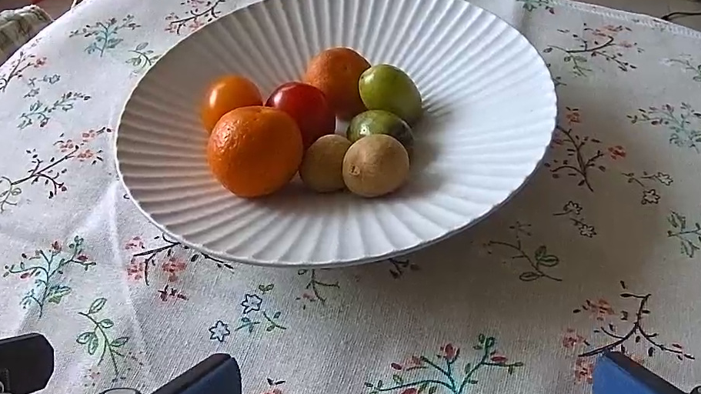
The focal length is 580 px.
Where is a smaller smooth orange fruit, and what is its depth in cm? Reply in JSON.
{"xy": [227, 97], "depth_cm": 25.4}
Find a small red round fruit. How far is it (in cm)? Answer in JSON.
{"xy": [304, 103], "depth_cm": 25.9}
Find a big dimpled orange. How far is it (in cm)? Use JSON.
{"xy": [254, 151], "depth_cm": 22.6}
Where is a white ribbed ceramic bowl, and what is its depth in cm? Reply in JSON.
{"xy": [475, 63], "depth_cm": 28.9}
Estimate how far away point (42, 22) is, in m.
0.426
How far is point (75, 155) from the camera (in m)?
0.289
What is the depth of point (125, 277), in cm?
23.6
